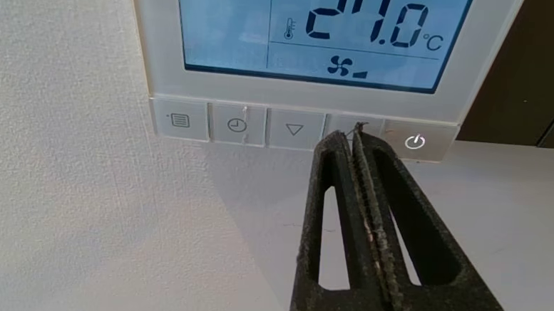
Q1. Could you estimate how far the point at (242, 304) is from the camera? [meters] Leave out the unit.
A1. 0.259

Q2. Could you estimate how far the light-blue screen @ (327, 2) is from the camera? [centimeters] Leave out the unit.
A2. 10.8

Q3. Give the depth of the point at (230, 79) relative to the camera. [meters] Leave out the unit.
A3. 0.124

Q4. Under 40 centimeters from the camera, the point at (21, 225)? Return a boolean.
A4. true

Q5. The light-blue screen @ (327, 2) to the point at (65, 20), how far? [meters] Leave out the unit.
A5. 0.079

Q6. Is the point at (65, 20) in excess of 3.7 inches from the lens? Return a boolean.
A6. true

